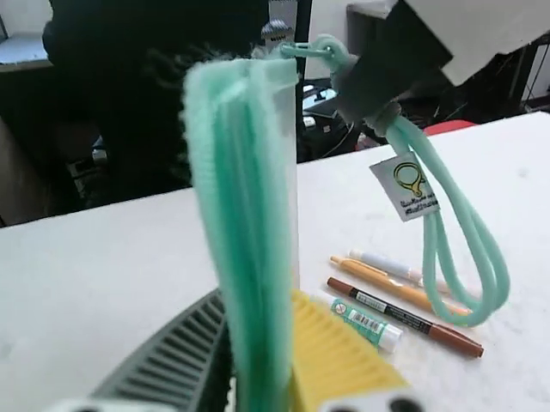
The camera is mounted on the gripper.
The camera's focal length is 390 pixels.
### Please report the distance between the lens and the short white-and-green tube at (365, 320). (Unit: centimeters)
31.9 cm

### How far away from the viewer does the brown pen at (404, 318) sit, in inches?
13.1 in

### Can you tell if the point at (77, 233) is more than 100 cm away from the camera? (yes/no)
No

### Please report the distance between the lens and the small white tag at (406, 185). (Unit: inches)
6.3 in

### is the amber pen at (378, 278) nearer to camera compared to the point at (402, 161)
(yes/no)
No

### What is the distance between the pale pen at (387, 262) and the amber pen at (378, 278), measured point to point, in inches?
1.0 in

